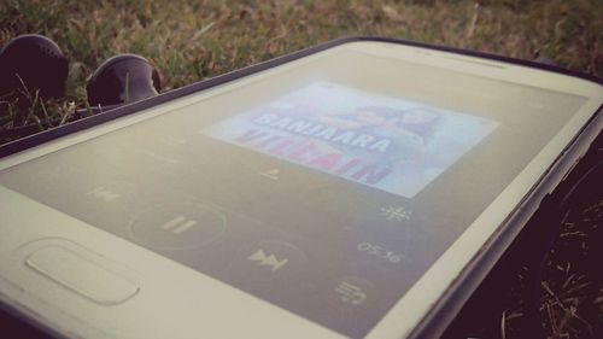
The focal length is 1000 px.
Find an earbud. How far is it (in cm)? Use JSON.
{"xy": [123, 81], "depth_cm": 19.7}
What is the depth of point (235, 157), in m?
0.17
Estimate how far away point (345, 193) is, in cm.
15.7
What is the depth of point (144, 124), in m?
0.17
